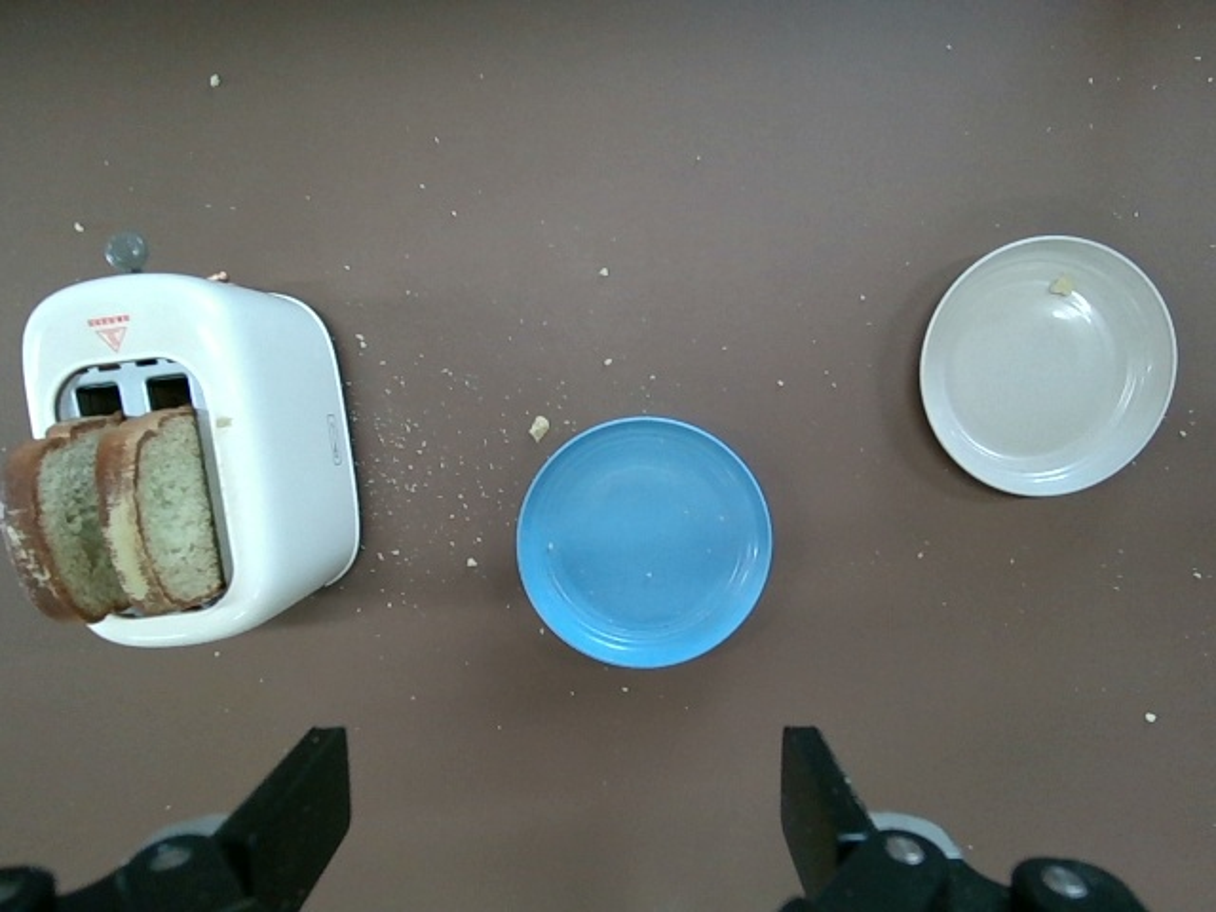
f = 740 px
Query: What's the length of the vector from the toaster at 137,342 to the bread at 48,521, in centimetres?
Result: 11.2
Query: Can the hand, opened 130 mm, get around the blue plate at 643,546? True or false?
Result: False
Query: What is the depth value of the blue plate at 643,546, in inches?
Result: 23.2
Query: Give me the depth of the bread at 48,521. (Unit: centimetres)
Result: 36.5
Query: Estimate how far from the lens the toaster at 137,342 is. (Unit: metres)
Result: 0.418
